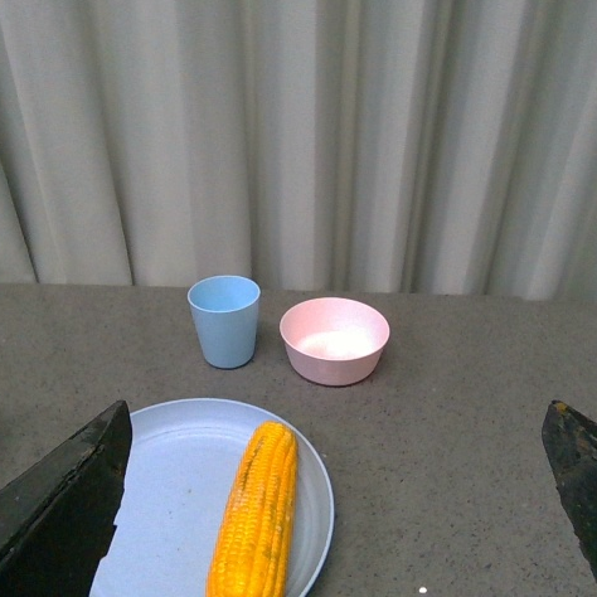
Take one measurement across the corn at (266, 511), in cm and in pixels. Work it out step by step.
Physical span ≈ 4.9 cm
Endpoints: (226, 507), (294, 515)
Span in pixels = √((294 − 226)² + (515 − 507)²) = 68 px
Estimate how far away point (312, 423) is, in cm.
48.6
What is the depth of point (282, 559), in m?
0.328
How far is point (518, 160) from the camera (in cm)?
64.8
